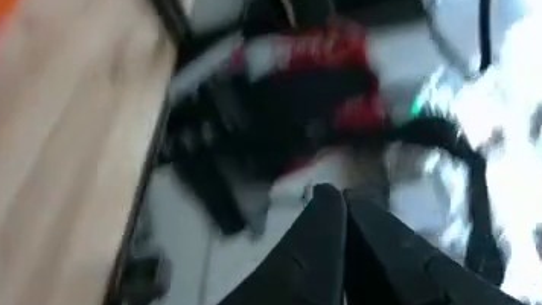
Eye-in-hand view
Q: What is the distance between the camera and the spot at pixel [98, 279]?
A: approximately 452 millimetres
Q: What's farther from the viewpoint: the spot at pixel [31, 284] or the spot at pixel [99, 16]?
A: the spot at pixel [99, 16]
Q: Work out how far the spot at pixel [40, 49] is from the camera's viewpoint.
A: approximately 431 millimetres
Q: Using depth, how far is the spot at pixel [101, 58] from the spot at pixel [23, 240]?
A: approximately 205 millimetres
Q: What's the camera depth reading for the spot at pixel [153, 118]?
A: approximately 579 millimetres
